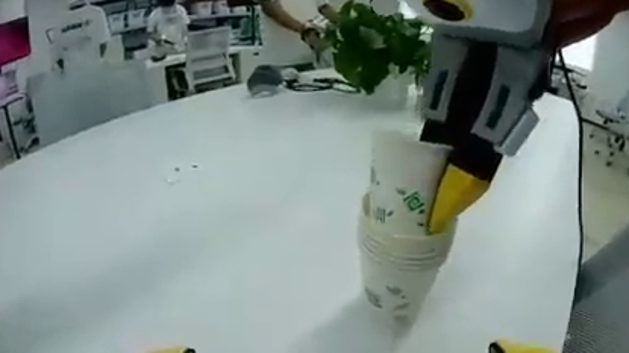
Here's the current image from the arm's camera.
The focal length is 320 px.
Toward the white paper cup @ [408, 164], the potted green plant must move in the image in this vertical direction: down.
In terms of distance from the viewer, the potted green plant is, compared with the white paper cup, farther.
